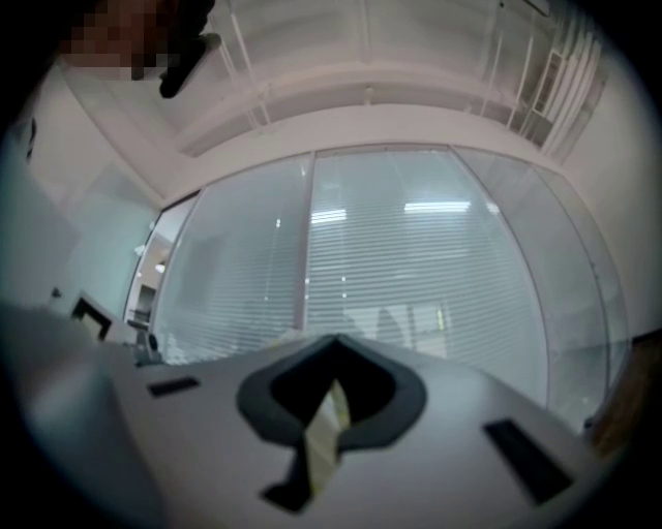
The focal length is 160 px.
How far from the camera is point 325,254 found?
654 mm

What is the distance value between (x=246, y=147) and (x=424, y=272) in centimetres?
196.1

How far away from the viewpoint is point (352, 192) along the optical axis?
30.99 inches

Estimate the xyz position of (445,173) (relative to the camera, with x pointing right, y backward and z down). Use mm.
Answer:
(675, -746, -534)

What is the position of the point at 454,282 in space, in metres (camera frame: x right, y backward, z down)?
(0.461, -0.503, 0.082)

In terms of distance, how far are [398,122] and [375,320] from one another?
1.642 metres

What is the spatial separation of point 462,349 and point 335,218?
2.455 ft

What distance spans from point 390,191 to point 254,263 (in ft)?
2.520

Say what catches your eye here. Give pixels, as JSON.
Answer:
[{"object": "slit", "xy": [333, 341]}]

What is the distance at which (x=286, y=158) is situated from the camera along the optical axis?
3.389ft

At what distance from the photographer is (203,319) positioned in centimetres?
60.4

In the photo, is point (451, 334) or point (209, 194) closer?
point (451, 334)

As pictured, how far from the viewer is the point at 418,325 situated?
474 mm

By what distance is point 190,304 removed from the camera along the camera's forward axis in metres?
0.648

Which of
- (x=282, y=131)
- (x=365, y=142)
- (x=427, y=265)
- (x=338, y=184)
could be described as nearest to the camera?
(x=427, y=265)

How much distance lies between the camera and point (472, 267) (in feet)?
1.667

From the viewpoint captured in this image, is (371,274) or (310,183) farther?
(310,183)

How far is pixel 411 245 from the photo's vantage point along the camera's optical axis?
0.602 metres
